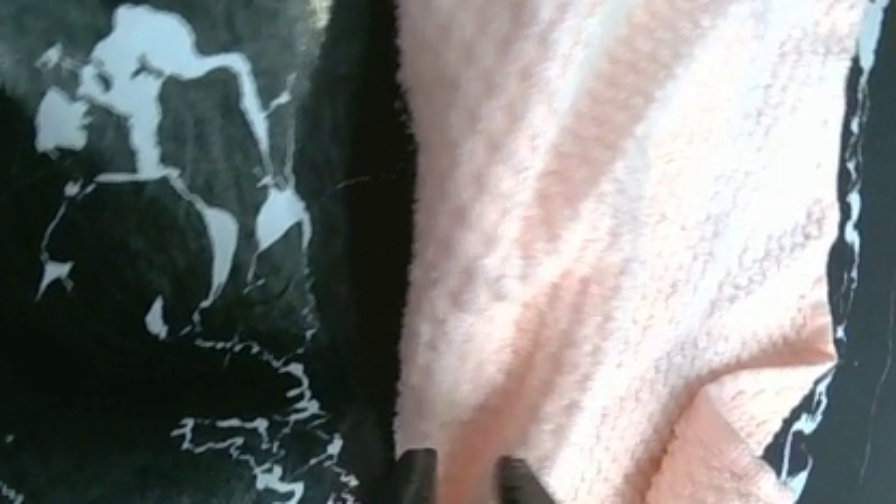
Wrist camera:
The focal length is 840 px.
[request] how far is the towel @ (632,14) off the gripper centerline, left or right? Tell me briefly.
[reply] Around 1.2 in to the right.
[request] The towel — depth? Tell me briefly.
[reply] Roughly 6.0 in.
